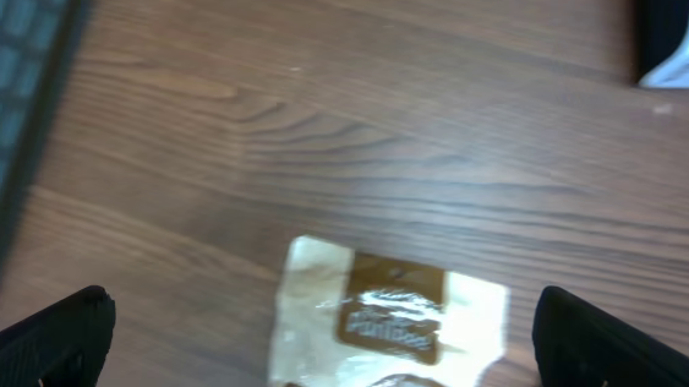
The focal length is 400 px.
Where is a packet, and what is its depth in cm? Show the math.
Pixel: (391, 322)
Edges: (277, 311), (504, 323)
Apparent size = sqrt((504 - 277)^2 + (323 - 311)^2) = 227 px
Real size ≈ 16.2 cm
Depth = focal length * real size / apparent size = 400 * 16.2 / 227 = 28.5 cm
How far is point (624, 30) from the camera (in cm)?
29.9
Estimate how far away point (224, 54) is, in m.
0.323
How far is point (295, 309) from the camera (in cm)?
29.3
